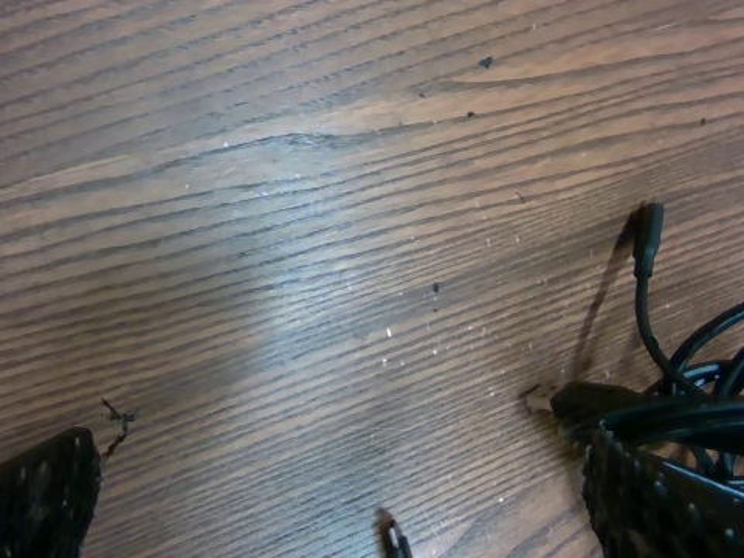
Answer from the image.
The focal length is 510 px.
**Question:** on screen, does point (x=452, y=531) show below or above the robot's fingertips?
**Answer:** Below.

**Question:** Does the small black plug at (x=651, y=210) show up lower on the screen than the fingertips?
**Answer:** No.

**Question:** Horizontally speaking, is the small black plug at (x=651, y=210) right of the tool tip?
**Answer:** Yes.

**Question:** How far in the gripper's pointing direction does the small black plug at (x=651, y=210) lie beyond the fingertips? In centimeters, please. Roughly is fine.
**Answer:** 13cm.

